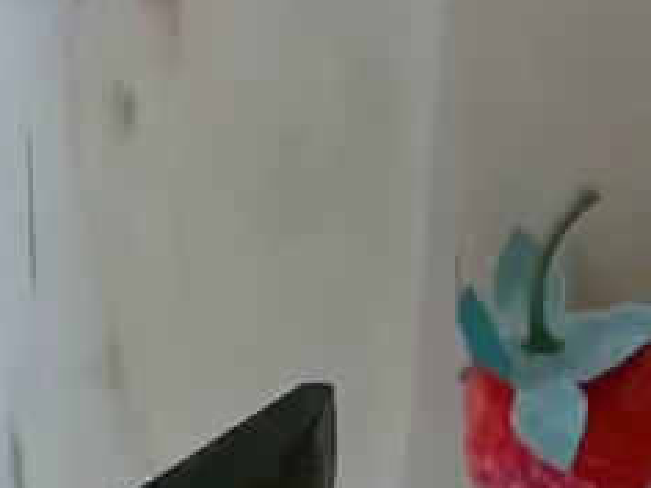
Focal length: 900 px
closest to lens, point (34, 73) or point (434, 1) - point (434, 1)
point (318, 255) distance from viewpoint - 15.0 centimeters
3D dist point (434, 1) to point (34, 73) - 7.3 centimeters
